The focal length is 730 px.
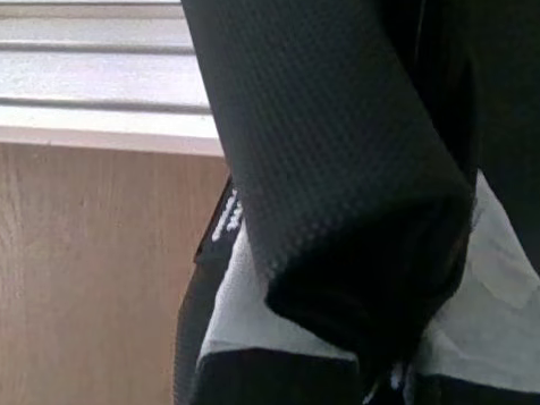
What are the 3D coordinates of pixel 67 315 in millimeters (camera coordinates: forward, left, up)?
(687, 186, -104)

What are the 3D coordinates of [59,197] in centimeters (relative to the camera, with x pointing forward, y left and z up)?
(66.3, 18.8, 0.5)

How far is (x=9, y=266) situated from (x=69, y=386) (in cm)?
12.6

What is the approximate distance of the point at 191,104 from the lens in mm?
528

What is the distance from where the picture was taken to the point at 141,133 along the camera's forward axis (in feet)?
1.794

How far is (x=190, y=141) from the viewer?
53.7 centimetres

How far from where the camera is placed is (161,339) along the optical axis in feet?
2.169

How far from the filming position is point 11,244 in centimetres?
68.8

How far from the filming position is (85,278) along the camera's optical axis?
2.206ft

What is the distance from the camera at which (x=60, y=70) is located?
0.553 m

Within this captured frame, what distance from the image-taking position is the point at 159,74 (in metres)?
0.530

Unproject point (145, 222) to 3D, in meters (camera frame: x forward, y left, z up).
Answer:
(0.643, 0.107, -0.017)

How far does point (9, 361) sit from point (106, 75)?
329mm

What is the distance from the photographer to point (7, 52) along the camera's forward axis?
564mm
